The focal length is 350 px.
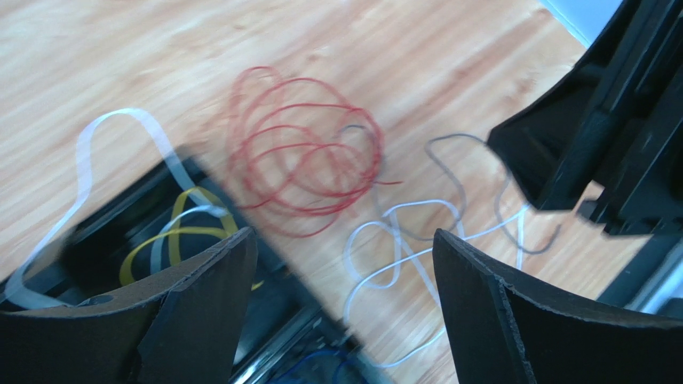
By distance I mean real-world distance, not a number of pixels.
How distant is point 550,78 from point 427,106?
0.151 metres

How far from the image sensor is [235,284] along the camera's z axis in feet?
0.386

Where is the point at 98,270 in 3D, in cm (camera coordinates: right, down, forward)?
(-18.7, 5.7, 25.9)

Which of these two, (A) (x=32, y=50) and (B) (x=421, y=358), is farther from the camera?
(A) (x=32, y=50)

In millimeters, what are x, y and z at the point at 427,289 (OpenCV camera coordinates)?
(75, 87, 321)

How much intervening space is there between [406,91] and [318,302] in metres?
0.238

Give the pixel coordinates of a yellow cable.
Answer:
[176,232]

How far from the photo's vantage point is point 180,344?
0.080 meters

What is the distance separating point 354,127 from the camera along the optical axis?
347mm

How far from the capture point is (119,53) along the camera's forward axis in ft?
1.106

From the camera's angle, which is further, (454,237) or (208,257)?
(454,237)

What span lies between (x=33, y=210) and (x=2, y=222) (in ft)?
0.081

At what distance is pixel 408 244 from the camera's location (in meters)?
0.328

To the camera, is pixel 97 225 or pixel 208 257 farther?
pixel 97 225

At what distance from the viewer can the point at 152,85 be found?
33.4cm

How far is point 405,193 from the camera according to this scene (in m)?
0.338

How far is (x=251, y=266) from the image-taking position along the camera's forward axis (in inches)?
5.41

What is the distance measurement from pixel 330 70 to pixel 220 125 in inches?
4.87
